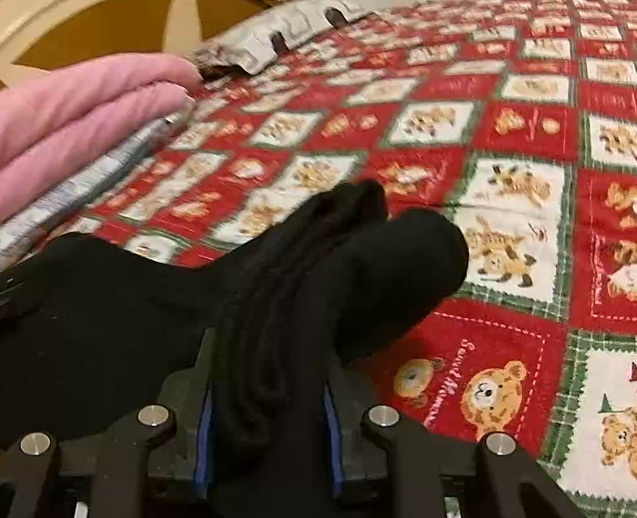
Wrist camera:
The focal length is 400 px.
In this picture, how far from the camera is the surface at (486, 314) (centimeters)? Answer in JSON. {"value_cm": 18.3}
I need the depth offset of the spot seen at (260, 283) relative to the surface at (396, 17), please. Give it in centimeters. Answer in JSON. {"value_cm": -79.6}
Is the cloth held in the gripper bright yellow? No, the cloth in the gripper is black.
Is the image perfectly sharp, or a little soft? A little soft
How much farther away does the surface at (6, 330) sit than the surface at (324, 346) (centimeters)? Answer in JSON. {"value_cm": 7.3}
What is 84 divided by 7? 84 divided by 7 is 12.
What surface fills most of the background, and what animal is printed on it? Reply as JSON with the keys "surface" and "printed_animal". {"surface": "patterned fabric cover", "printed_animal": "bear"}
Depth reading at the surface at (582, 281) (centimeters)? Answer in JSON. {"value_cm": 17.4}
